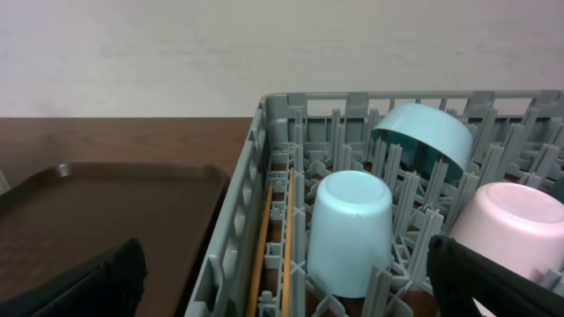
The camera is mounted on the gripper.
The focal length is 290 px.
Cropping steadily from the right border, which object starts losing pixels first: the chopsticks at (263, 246) or the light-blue cup at (350, 230)?

the light-blue cup

Starting at the light-blue cup at (350, 230) in the picture, which direction, left or right, leads horizontally to the chopsticks at (263, 246)?

left

